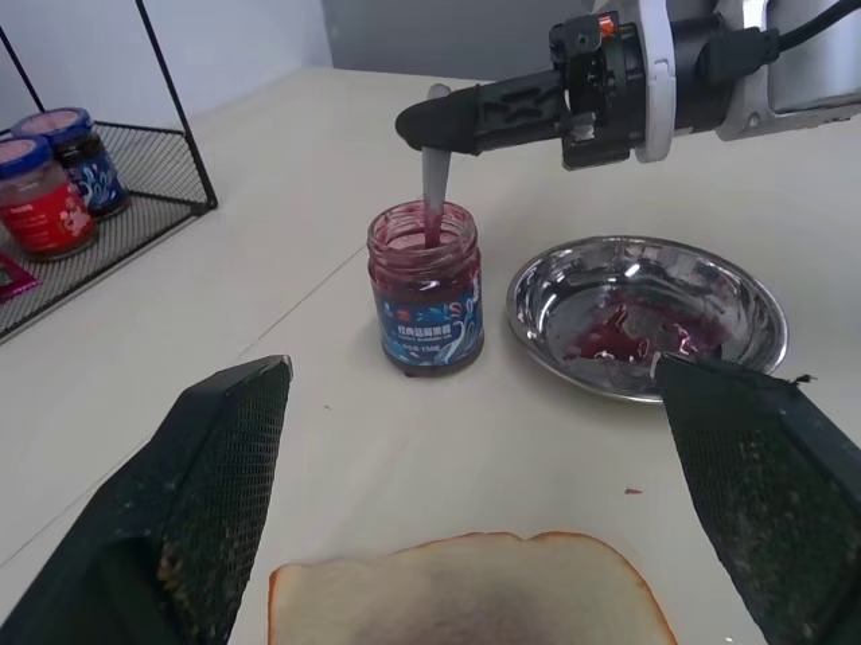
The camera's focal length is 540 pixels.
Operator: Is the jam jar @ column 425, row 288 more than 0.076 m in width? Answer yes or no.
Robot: No.
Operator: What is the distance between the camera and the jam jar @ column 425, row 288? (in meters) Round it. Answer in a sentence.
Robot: The picture puts the jam jar @ column 425, row 288 at a depth of 0.24 m.
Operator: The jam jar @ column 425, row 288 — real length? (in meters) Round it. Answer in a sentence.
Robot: Measured end to end, the jam jar @ column 425, row 288 is approximately 0.09 m.
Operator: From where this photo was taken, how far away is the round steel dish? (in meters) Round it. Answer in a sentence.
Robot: In camera coordinates, the round steel dish has a depth of 0.31 m.
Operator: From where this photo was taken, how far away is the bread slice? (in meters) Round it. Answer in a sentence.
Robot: Relative to the camera, the bread slice sits at a depth of 0.19 m.
